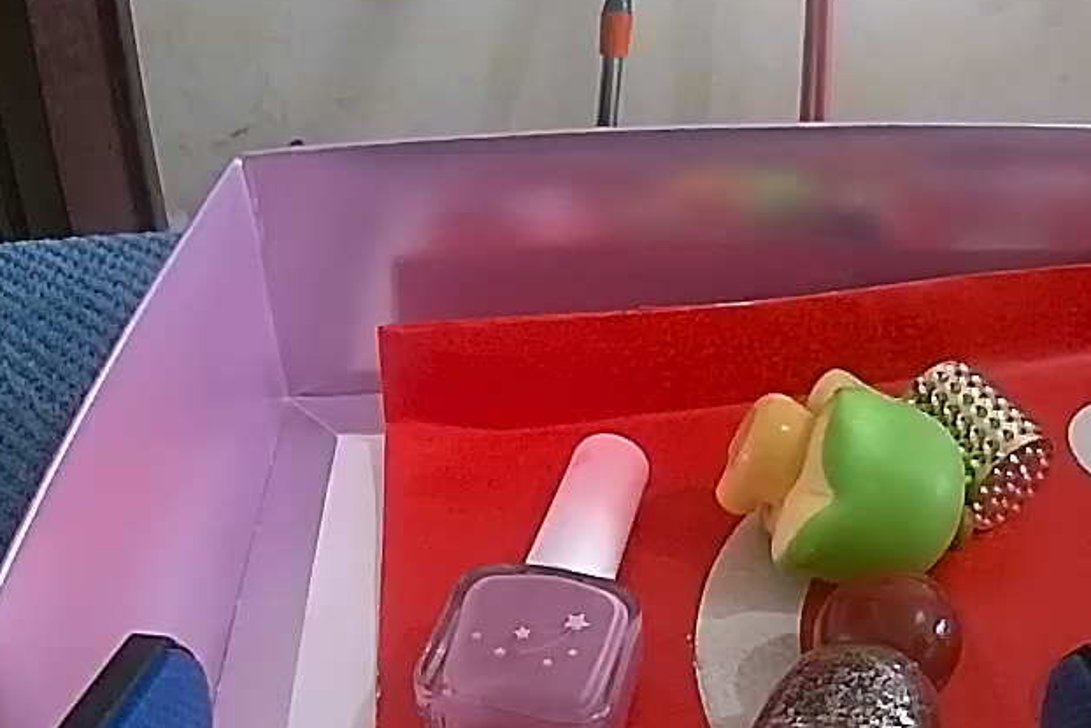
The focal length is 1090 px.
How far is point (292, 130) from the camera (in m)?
1.270
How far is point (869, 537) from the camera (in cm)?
19.8
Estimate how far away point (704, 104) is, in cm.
129.8
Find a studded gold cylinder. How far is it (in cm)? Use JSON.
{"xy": [1002, 444], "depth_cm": 21.7}
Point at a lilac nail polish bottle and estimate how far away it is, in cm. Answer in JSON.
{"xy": [525, 674], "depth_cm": 17.4}
